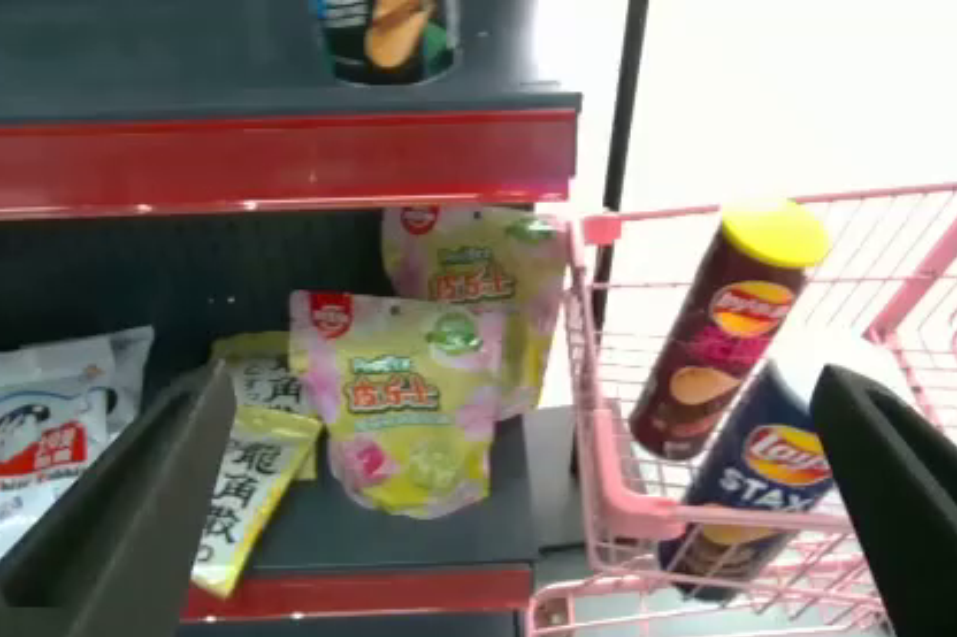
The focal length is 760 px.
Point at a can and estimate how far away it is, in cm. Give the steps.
Position in the image: (389, 37)
Endpoints: (325, 42), (456, 42)
Span in the image = 456 − 325 = 131 px
Real span ≈ 5.7 cm
Depth = focal length × real span / span in the image = 760 × 5.7 / 131 = 33.1 cm
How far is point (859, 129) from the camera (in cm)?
224.7
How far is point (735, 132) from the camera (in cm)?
224.4
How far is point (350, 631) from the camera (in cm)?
100.1
